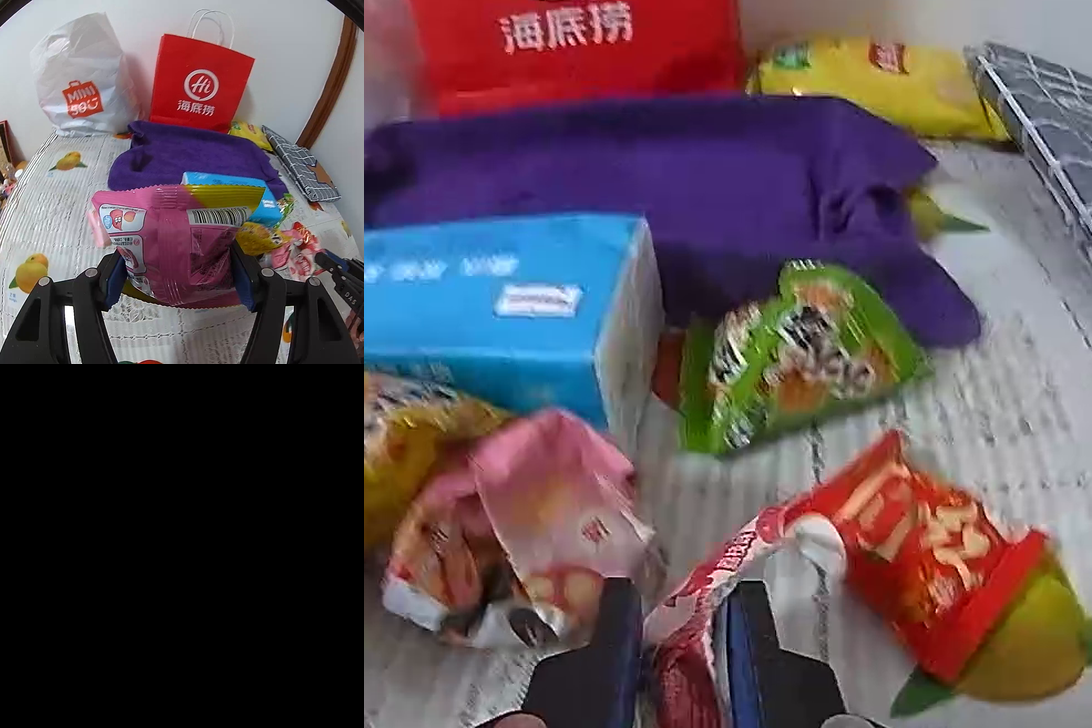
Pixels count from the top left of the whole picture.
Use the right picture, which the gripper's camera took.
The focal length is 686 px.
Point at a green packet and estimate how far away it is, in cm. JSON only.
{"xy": [793, 356], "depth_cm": 21.7}
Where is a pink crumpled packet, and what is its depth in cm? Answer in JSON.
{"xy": [527, 528], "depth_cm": 16.2}
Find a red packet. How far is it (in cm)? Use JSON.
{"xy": [937, 550], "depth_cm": 17.6}
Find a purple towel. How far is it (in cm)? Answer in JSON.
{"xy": [649, 183], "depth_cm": 38.3}
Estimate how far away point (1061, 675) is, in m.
0.16
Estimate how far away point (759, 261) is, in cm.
26.3
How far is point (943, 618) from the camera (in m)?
0.17
